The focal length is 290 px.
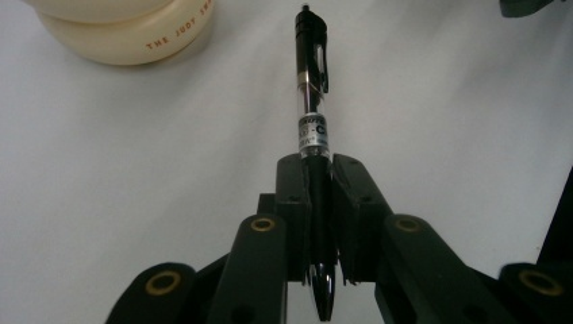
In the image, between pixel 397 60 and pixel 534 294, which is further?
pixel 397 60

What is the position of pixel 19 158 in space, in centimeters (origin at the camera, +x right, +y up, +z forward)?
(-14.7, 0.2, 16.0)

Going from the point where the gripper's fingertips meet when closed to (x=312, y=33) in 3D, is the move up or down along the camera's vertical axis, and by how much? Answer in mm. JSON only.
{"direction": "up", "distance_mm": 65}

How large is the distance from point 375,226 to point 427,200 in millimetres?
102

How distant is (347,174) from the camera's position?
0.289 ft

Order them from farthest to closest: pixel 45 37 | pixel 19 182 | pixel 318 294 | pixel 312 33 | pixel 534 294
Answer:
pixel 45 37 > pixel 19 182 > pixel 312 33 > pixel 318 294 > pixel 534 294

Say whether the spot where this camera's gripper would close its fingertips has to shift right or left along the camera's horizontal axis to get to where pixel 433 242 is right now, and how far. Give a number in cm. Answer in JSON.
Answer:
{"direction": "right", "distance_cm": 2.2}

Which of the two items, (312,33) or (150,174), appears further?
(150,174)

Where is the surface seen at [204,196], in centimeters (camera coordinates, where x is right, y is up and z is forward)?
(-4.4, -1.8, 15.6)

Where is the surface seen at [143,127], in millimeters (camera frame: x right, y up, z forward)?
(-82, 20, 168)

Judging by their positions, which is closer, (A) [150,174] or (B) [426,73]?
(A) [150,174]

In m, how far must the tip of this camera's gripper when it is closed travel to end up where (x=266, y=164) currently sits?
0.055

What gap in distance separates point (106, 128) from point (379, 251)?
16.3 cm

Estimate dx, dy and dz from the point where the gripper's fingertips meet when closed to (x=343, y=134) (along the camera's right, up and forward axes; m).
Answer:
(0.024, 0.024, 0.058)

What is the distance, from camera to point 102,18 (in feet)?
0.456

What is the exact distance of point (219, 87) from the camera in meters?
0.179

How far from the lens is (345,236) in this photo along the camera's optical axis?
8.1 centimetres

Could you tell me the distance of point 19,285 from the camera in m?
0.139

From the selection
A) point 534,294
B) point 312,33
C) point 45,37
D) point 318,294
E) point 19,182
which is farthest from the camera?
point 45,37

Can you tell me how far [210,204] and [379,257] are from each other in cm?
10.3

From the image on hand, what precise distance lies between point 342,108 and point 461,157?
7.4 cm

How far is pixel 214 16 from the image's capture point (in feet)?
0.647

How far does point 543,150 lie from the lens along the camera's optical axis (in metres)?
0.171

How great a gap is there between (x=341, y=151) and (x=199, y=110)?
8.7cm

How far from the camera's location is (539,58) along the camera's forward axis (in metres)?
0.192

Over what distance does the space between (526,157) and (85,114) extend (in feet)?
0.847

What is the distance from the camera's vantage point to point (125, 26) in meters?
0.148
